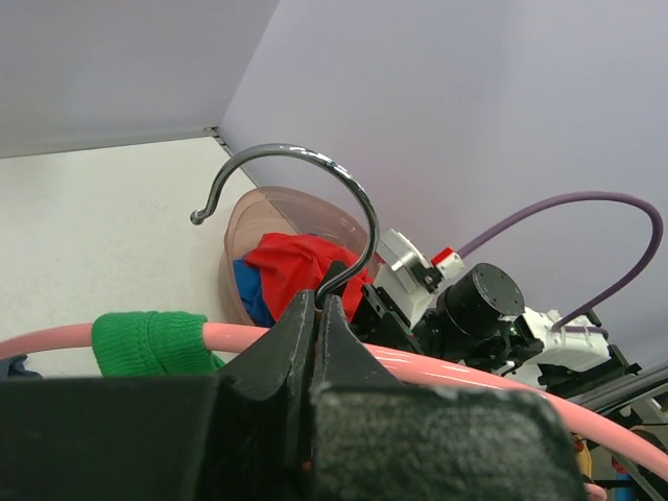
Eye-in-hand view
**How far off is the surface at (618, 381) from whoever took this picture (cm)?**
roughly 74.1 cm

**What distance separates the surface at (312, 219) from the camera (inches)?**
roughly 36.1 in

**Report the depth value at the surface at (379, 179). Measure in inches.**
roughly 34.5 in

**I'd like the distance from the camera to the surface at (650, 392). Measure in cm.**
roughly 70.0 cm

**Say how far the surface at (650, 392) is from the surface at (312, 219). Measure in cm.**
roughly 70.7 cm

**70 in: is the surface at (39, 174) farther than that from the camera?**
nope

